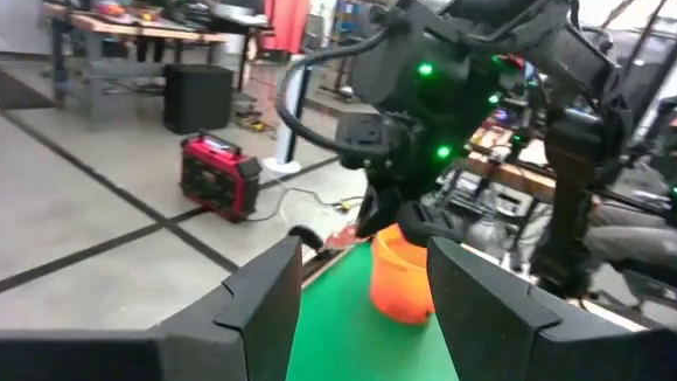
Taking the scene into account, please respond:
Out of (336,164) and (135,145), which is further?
(336,164)

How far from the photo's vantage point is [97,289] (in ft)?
5.24

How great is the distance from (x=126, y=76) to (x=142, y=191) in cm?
140.5

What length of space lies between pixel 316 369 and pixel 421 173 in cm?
30.2

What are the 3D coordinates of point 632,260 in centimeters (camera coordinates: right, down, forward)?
(139.8, 33.1, 179.5)

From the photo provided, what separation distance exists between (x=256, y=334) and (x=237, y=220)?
2303mm

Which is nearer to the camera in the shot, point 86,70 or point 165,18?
point 86,70

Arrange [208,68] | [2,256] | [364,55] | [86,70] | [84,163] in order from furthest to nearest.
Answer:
[208,68], [86,70], [84,163], [2,256], [364,55]

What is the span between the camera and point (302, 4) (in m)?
5.00

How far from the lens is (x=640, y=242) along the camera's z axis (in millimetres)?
1751

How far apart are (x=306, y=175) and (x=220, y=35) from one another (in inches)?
63.20

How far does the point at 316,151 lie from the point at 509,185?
239.9cm

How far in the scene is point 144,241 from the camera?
1951 millimetres

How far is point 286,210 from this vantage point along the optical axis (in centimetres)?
258.6

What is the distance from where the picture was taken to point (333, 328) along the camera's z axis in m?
0.56

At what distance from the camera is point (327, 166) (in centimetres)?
349.4

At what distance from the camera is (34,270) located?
5.291ft

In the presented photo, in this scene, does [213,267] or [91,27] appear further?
[91,27]

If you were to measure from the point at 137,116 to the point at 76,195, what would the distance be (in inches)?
61.34

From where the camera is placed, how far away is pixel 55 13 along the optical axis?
9.496 ft

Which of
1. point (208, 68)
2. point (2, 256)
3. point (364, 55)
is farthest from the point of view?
point (208, 68)

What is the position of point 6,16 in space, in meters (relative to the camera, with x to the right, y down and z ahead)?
(-3.421, -1.785, 3.823)

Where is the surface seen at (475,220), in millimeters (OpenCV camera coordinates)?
(957, 208, 2647)
